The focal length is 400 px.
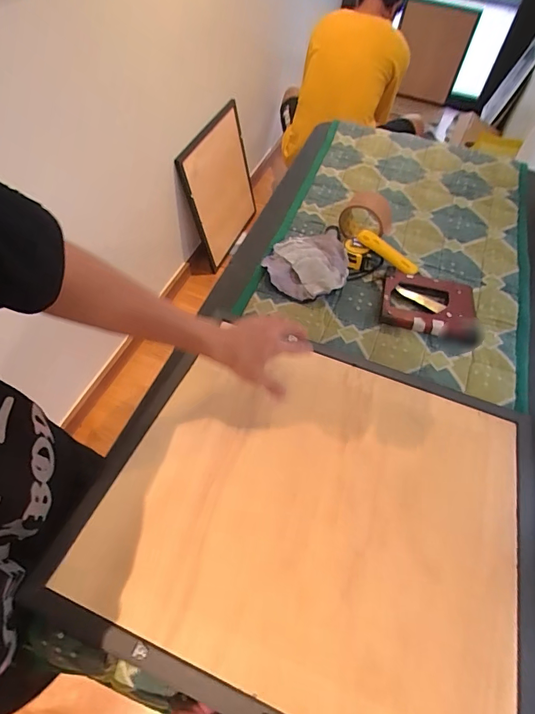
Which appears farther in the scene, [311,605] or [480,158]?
[480,158]

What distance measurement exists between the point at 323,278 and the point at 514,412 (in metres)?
0.37

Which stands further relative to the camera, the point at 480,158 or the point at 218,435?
the point at 480,158

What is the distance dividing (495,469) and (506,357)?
228mm

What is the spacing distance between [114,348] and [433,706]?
1.13m

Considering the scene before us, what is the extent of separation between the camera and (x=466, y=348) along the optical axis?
660 millimetres

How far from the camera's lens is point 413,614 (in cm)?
41.1

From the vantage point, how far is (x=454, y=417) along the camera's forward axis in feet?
1.90

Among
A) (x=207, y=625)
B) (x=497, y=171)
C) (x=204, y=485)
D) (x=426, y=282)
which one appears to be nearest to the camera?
(x=207, y=625)

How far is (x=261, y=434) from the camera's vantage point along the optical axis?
1.790 feet

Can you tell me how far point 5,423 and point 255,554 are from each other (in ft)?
0.95

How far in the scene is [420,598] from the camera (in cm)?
41.9

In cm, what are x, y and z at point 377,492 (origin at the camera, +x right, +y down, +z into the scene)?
(13.6, 16.6, 49.4)

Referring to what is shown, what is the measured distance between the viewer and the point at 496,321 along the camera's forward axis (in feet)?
2.32

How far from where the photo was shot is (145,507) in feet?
1.57

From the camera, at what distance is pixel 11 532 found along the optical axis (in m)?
0.40

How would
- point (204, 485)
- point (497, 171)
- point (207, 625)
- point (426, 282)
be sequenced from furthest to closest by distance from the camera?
point (497, 171) > point (426, 282) > point (204, 485) > point (207, 625)

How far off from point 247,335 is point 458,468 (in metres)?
0.32

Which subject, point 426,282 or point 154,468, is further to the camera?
point 426,282

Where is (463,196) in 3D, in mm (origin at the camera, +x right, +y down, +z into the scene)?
(449, -366, 918)

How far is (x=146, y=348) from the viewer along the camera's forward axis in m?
1.57

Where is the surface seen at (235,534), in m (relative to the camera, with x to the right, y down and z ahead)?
(-0.037, 0.206, 0.467)

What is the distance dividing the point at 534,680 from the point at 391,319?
483 millimetres
